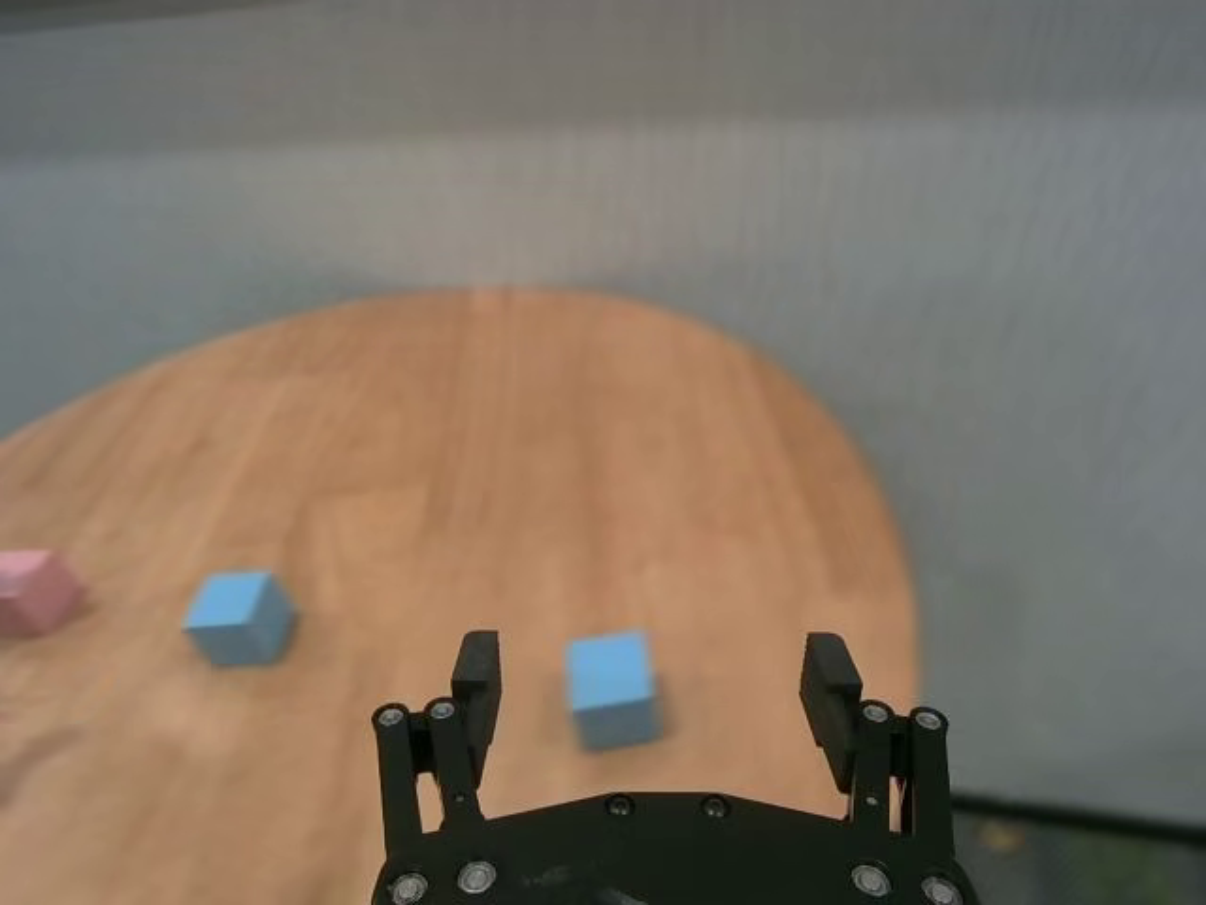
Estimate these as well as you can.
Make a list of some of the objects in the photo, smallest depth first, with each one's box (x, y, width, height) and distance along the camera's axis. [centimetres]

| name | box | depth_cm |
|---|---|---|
| blue cube | [567, 632, 94, 118] | 27.4 |
| blue cube | [183, 571, 111, 95] | 31.9 |
| pink cube | [0, 551, 83, 86] | 36.0 |

